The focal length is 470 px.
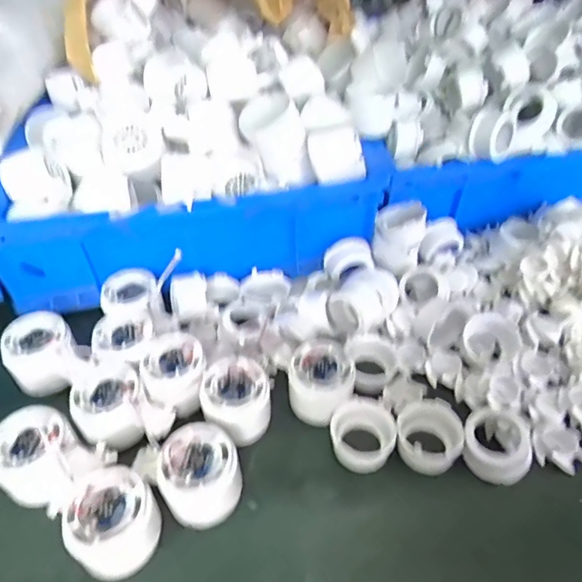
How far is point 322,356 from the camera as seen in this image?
1.389 feet

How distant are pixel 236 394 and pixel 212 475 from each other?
7.0 centimetres

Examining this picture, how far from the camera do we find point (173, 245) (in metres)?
0.490

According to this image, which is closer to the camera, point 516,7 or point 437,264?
point 437,264

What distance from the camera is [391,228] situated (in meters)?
0.498

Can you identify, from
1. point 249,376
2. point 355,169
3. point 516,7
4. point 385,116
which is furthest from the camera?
point 516,7

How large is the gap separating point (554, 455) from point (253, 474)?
24.9cm

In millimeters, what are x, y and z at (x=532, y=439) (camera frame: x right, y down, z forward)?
(206, 127, 401)

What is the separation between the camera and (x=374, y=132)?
57.6 centimetres

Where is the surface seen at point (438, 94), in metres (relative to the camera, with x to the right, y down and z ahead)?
(0.182, -0.242, 0.579)

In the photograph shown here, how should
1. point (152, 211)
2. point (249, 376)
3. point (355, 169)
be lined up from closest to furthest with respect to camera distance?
point (249, 376) → point (152, 211) → point (355, 169)

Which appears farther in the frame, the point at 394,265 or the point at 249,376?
the point at 394,265

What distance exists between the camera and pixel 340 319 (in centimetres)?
47.1

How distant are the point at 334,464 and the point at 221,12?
2.359 feet

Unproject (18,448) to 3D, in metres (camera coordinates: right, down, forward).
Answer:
(-0.208, 0.120, 0.358)

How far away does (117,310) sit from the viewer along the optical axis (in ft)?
1.525

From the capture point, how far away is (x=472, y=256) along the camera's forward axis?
55.5 centimetres

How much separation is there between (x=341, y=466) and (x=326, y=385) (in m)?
0.070

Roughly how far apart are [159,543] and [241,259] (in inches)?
11.21

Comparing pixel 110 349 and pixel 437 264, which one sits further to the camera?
pixel 437 264

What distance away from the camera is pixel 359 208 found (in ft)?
1.627

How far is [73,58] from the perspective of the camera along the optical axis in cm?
58.9

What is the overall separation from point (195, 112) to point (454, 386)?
1.273 feet
